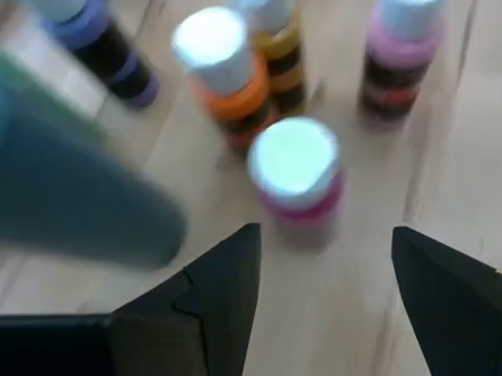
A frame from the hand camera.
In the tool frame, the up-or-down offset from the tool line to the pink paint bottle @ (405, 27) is 61 mm up.
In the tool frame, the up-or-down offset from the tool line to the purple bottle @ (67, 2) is 74 mm up.
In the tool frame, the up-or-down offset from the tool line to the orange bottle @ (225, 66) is 47 mm up.
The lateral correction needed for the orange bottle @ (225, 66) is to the left.
